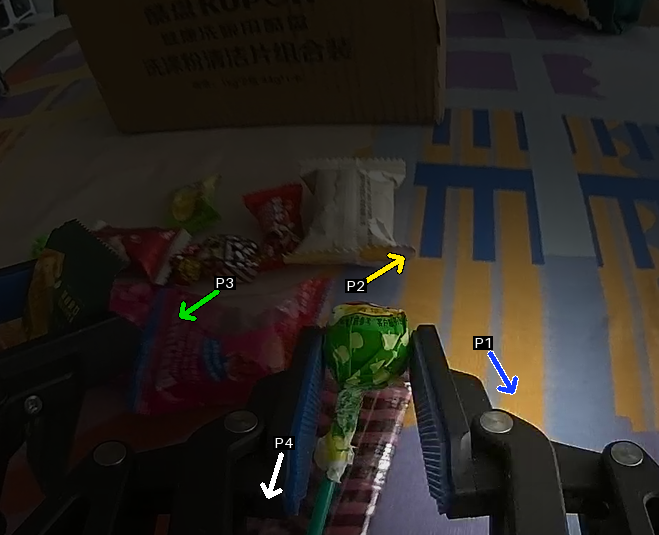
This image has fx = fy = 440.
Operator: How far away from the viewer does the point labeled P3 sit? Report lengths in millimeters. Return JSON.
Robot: {"answer_mm": 162}
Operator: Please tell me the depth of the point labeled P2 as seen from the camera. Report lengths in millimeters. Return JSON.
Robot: {"answer_mm": 172}
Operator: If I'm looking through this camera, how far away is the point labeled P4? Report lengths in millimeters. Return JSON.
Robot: {"answer_mm": 68}
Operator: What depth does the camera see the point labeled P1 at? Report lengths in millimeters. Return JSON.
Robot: {"answer_mm": 143}
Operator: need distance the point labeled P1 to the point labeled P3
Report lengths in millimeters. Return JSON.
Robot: {"answer_mm": 125}
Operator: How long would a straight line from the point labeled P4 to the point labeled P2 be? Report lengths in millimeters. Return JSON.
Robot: {"answer_mm": 119}
